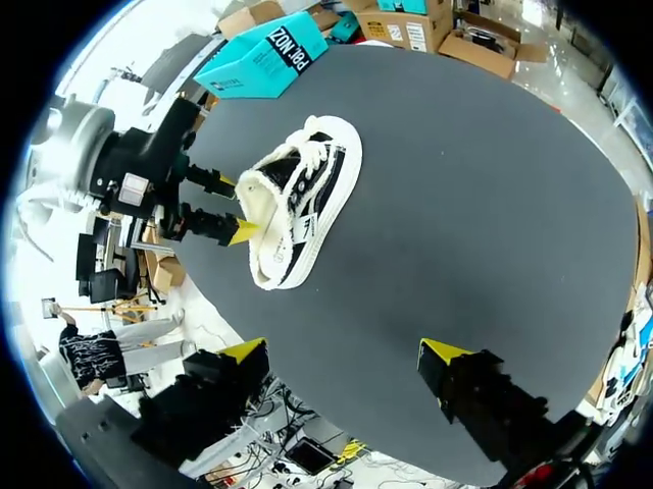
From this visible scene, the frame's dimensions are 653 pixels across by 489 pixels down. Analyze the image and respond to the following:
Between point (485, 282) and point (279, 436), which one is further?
point (279, 436)

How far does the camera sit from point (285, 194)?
0.202 m

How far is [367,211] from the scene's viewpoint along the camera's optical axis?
0.278 metres

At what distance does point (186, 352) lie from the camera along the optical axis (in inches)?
54.73

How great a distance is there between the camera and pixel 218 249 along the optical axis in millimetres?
375

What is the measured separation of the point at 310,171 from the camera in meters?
0.226

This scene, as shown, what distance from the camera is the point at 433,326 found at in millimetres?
234

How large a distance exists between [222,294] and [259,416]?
914mm

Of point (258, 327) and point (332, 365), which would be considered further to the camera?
point (258, 327)

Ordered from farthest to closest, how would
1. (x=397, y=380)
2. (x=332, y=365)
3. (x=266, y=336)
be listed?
(x=266, y=336) > (x=332, y=365) > (x=397, y=380)

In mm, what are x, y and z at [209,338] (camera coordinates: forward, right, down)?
(1455, -1083, 659)

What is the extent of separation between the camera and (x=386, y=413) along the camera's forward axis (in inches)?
9.36

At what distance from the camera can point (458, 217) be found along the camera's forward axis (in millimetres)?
235

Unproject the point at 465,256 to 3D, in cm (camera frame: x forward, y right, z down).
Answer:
(22.9, 15.2, -0.4)

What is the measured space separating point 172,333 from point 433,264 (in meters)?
2.488

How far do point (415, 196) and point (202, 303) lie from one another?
181.1cm

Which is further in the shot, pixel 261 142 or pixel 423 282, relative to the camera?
pixel 261 142

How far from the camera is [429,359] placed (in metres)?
0.090

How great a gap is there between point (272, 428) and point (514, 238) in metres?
1.243

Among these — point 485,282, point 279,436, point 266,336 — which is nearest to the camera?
point 485,282

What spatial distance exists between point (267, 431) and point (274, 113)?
1.297 metres

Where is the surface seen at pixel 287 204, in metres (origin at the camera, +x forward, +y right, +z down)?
(0.206, -0.053, -0.055)

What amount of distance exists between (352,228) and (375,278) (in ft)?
0.240
